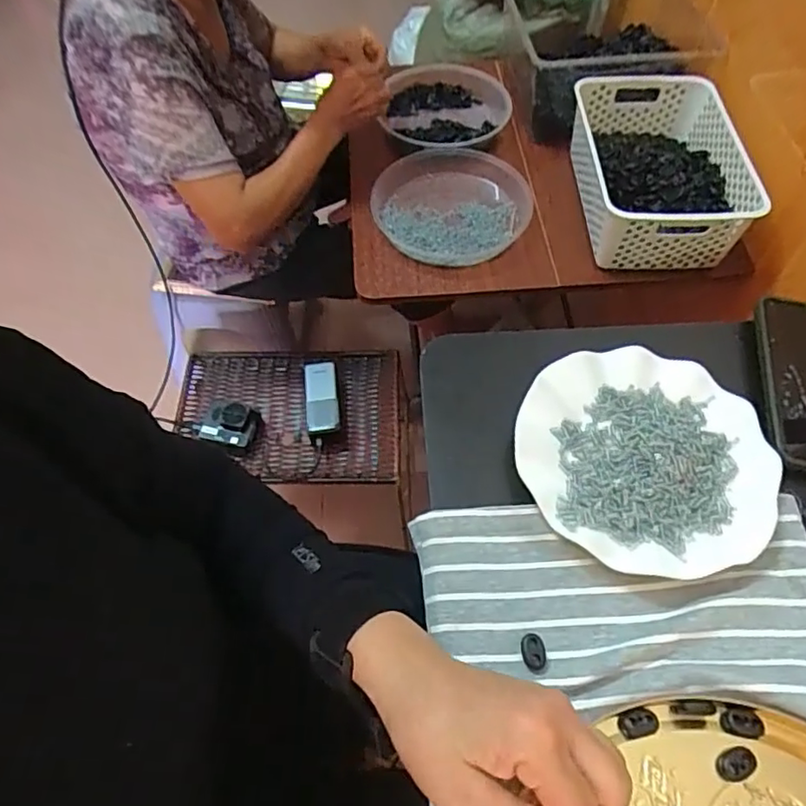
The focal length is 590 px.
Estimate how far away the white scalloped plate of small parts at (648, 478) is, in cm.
44.4
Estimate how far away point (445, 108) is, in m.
1.002
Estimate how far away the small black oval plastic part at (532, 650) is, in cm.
38.4
